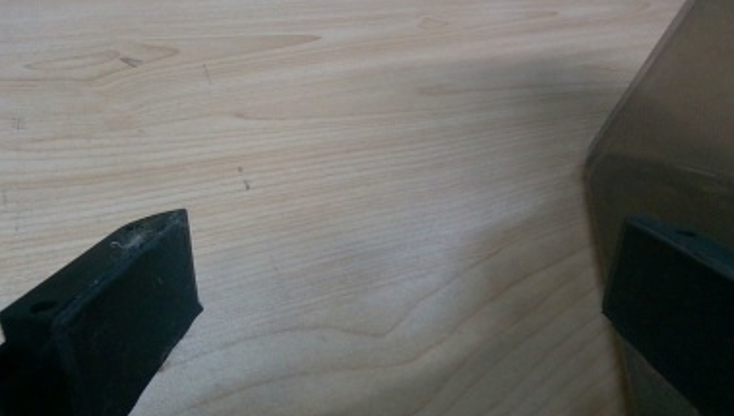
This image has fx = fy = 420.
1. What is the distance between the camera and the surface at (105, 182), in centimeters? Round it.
approx. 15 cm
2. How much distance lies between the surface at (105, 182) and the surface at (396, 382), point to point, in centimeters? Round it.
approx. 12 cm
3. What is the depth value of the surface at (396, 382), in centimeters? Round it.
approx. 13 cm
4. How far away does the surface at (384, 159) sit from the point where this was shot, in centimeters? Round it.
approx. 18 cm
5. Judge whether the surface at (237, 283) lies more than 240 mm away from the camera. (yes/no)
no
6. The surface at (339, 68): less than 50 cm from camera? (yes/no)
yes
